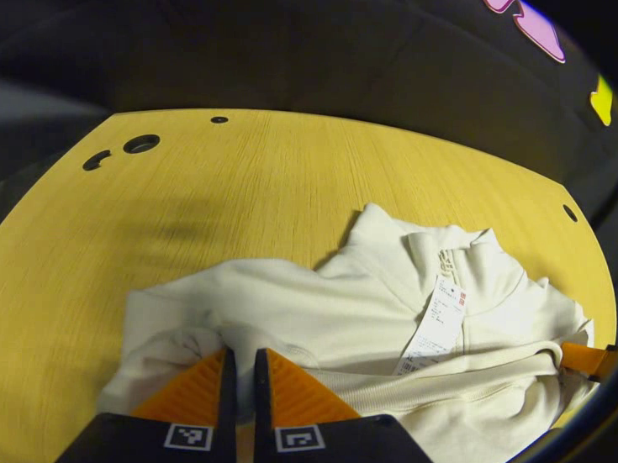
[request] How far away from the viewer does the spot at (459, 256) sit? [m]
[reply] 0.244 m
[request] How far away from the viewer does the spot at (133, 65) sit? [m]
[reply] 0.247 m
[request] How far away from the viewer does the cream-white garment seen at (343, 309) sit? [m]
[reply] 0.185 m
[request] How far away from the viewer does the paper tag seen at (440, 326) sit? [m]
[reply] 0.192 m
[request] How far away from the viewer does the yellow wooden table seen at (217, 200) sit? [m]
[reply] 0.260 m
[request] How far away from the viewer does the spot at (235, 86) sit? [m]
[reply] 0.330 m
